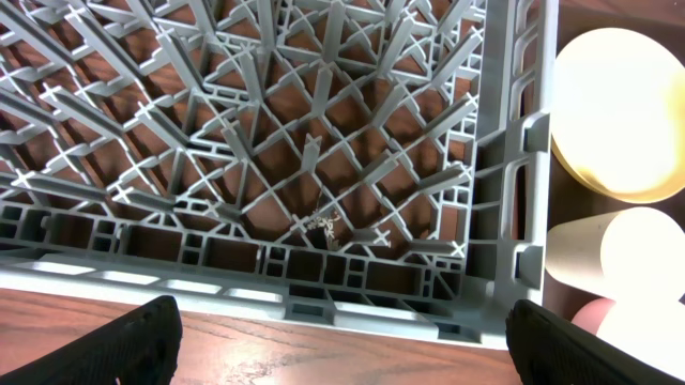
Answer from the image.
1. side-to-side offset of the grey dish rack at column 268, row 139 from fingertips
Left 6.6 centimetres.
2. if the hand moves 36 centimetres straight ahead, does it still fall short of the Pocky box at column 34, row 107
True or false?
I can't see the Pocky box here.
